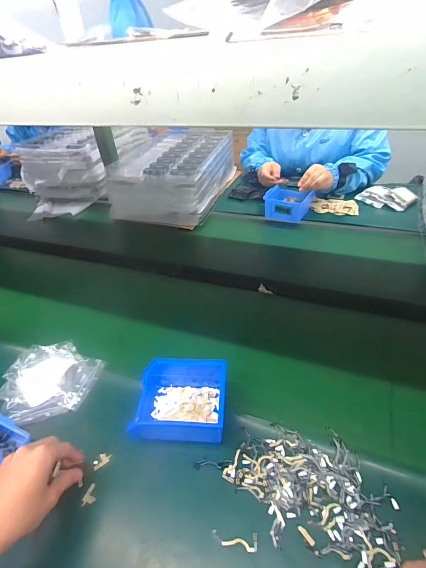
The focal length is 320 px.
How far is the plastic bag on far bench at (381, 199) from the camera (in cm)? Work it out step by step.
Endpoints: (358, 193), (414, 202)
Actual size ≈ 17.9 cm
Size in the image = √((414 − 358)² + (202 − 193)²) = 57 px
Depth = focal length × actual size / size in the image = 320 × 17.9 / 57 = 100.5 cm
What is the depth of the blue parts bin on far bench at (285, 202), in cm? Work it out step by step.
Endpoints: (263, 197), (314, 197)
Actual size ≈ 15.6 cm
Size in the image = 314 − 263 = 51 px
Depth = focal length × actual size / size in the image = 320 × 15.6 / 51 = 97.9 cm
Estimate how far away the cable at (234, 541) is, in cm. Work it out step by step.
Endpoints: (212, 535), (258, 540)
Actual size ≈ 5.5 cm
Size in the image = √((258 − 212)² + (540 − 535)²) = 46 px
Depth = focal length × actual size / size in the image = 320 × 5.5 / 46 = 38.3 cm
